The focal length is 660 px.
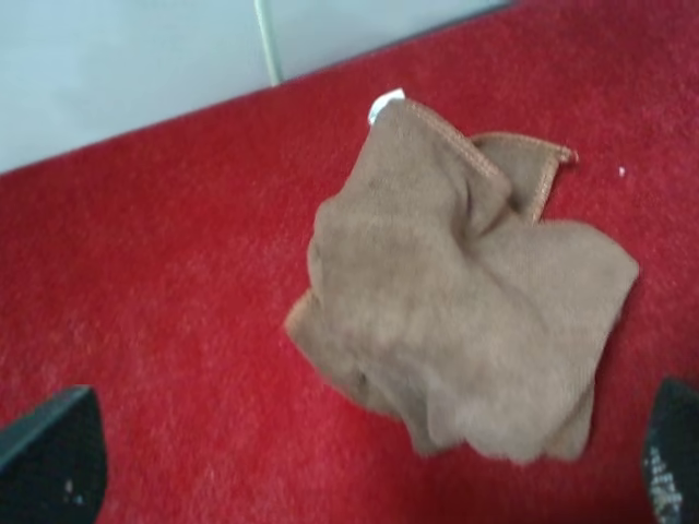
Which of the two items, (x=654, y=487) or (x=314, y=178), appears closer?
(x=654, y=487)

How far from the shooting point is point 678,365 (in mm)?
268

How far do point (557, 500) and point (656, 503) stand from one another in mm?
134

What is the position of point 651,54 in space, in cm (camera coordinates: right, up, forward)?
(15.4, 10.9, 34.9)

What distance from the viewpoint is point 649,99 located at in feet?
1.096

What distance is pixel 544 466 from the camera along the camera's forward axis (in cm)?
25.1

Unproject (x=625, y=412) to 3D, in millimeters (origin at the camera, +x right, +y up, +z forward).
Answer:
(104, -58, 259)

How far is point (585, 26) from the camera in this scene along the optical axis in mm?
364

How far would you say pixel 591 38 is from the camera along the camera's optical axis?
359 millimetres

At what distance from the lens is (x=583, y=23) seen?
36.5cm

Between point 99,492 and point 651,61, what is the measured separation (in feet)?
1.097

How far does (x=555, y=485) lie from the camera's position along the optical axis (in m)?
0.248

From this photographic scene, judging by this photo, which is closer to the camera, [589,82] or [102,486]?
[102,486]

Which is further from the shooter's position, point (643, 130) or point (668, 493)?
point (643, 130)

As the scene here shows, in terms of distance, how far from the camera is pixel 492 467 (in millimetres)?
251

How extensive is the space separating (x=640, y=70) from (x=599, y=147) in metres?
0.058

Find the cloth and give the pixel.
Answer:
(471, 316)

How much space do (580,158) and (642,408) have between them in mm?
121
